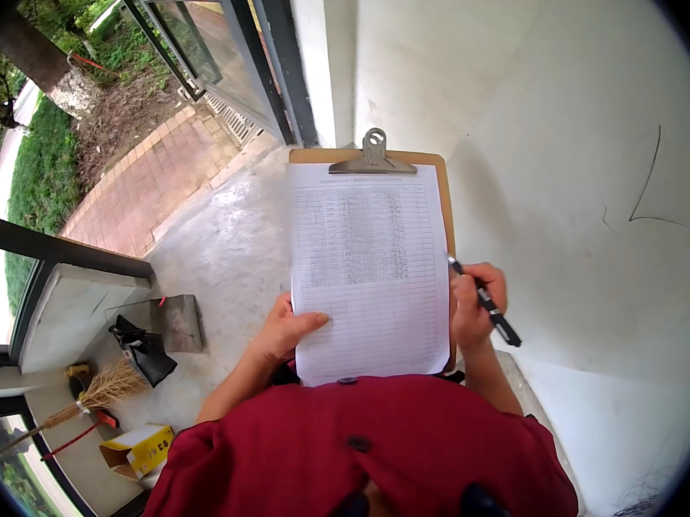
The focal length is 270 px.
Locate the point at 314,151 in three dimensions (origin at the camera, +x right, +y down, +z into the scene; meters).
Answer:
(-0.040, -0.142, 0.333)

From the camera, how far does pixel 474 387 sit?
299mm

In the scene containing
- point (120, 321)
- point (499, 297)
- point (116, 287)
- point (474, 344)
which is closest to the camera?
point (499, 297)

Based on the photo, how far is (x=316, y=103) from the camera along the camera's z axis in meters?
1.15

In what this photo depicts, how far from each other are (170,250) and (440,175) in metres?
1.78

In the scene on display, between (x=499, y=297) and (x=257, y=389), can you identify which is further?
(x=257, y=389)

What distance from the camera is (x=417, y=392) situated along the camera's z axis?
9.81 inches

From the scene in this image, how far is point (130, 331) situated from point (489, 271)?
1404 millimetres

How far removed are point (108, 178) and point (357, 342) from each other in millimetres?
4262

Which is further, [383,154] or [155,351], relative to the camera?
[155,351]

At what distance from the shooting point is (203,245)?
5.005 ft

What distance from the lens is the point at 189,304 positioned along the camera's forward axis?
1.35 metres

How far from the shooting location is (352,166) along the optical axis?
0.34 metres

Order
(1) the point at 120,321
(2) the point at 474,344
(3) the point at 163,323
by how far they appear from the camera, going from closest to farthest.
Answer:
(2) the point at 474,344 < (1) the point at 120,321 < (3) the point at 163,323

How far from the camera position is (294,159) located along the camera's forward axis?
33.4 centimetres

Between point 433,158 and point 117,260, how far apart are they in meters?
1.69

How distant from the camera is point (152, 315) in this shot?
1284 mm

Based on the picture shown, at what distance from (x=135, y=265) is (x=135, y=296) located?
0.21m

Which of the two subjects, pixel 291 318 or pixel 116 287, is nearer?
pixel 291 318

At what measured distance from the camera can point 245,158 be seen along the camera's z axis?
6.347 feet

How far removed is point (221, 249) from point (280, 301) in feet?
4.43

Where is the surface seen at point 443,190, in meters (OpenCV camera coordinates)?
(0.143, -0.097, 0.356)

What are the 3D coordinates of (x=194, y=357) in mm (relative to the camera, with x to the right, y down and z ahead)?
(-911, 610, 1345)
